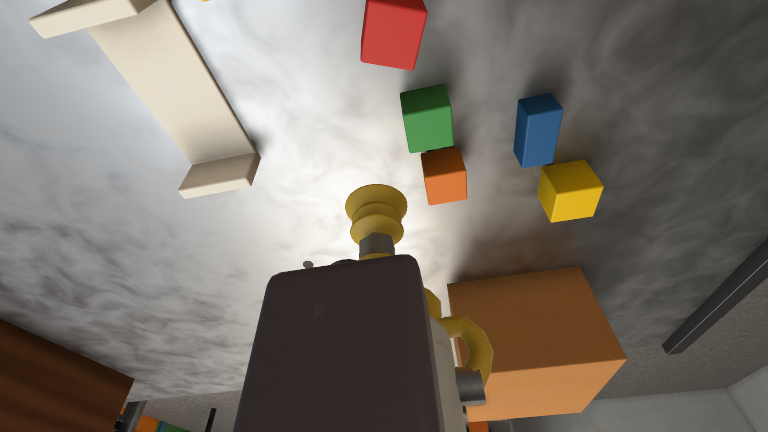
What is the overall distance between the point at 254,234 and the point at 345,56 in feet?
0.847

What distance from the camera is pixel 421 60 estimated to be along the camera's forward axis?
0.283m

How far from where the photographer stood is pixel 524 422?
13.884 ft

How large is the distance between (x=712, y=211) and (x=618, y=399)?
505.0 cm

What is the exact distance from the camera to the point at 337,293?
63 mm

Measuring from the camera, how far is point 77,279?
0.493m

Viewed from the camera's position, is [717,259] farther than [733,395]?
No

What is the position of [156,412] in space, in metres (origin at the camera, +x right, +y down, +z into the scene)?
(-2.660, 2.298, 3.966)

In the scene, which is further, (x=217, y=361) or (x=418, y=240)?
(x=217, y=361)

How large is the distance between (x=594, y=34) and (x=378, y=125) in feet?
0.629

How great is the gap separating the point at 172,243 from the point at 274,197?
16.9 centimetres

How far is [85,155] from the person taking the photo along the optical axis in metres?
0.339

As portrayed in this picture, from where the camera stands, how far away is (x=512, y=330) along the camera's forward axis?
467mm

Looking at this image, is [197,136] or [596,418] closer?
[197,136]

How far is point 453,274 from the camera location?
51.9 centimetres

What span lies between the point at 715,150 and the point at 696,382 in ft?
16.828

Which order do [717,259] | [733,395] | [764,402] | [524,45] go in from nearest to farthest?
[524,45], [717,259], [764,402], [733,395]

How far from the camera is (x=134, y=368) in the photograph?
74.5 cm

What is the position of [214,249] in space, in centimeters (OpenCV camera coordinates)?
(-22.7, 4.5, 45.4)

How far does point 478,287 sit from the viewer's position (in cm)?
52.1

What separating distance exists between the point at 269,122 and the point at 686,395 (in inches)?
227.45

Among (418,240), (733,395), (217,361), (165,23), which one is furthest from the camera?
(733,395)

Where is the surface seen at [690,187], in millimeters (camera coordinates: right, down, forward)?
(363, -34, 401)
